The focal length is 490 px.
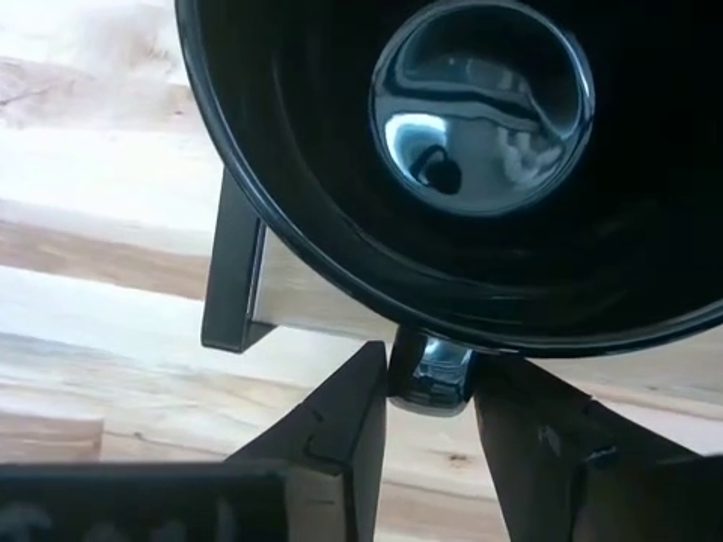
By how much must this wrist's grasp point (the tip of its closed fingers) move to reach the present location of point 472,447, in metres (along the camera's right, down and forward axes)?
(0.056, 0.094, 0.201)

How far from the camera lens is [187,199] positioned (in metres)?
0.314

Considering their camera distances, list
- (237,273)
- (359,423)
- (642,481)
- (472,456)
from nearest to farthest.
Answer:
1. (642,481)
2. (359,423)
3. (237,273)
4. (472,456)

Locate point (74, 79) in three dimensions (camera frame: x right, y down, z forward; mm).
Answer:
(-181, -121, 314)

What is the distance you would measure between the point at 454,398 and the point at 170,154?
0.275 m

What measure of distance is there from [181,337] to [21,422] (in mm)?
126

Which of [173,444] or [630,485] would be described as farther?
[173,444]

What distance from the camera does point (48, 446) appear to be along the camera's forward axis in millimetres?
333

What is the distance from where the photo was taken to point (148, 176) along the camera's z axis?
315 millimetres

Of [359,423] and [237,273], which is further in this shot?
[237,273]

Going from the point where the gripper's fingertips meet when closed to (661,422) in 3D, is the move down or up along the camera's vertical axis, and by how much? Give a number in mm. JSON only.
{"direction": "down", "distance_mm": 77}

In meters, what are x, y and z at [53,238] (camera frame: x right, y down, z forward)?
(-0.199, -0.021, 0.323)

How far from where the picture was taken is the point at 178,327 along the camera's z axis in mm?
320

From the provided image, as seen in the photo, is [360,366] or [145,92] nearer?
[360,366]

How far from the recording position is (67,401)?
33.0 centimetres

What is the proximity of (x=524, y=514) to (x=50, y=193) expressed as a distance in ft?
1.131

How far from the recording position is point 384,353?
9.8 centimetres

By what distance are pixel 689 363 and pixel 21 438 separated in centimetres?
39.0

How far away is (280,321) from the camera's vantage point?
162mm

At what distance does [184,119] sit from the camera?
1.018 feet

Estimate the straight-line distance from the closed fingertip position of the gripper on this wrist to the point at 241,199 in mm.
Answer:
63

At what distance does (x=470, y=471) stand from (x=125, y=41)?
1.146 ft

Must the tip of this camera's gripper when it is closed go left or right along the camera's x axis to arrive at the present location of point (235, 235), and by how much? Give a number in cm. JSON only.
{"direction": "left", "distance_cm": 4.8}

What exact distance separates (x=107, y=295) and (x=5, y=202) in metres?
0.090

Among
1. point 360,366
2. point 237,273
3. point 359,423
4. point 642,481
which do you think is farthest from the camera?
point 237,273

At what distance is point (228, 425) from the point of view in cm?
32.2

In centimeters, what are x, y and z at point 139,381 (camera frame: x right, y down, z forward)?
(-14.6, 7.3, 32.5)
